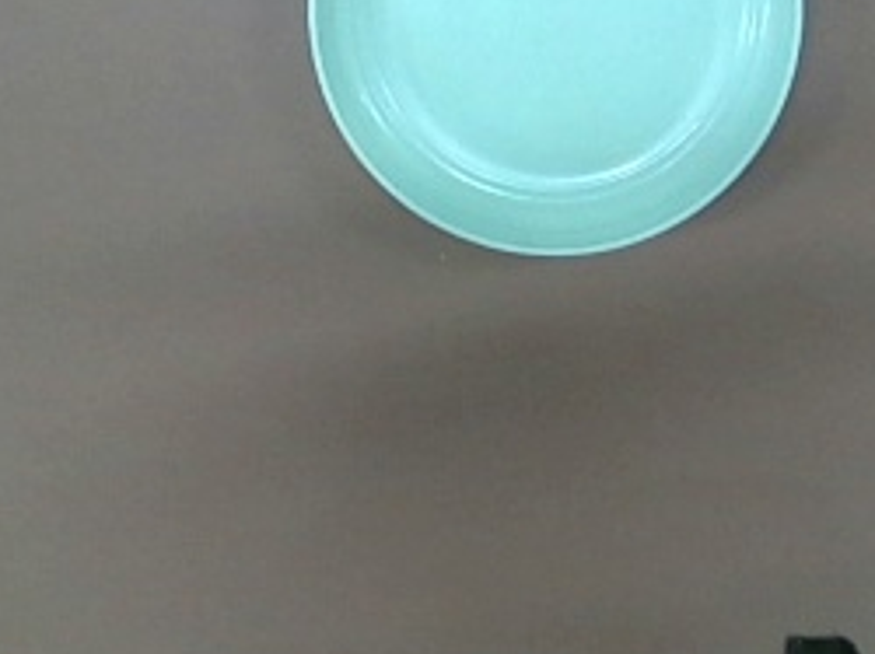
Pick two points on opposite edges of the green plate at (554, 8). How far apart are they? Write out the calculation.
Physical span ≈ 19.7 cm
Edges: (309, 10), (803, 10)
Span in the image = 803 - 309 = 494 px
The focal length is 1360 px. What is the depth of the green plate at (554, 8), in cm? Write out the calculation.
Distance = focal length × physical span / span in the image = 1360 × 19.7 / 494 = 54.2 cm
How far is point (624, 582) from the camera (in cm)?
61.2
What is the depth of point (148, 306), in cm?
59.8
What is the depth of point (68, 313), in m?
0.600
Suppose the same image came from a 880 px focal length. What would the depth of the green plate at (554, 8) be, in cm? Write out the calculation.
Distance = focal length × physical span / span in the image = 880 × 19.7 / 494 = 35.1 cm
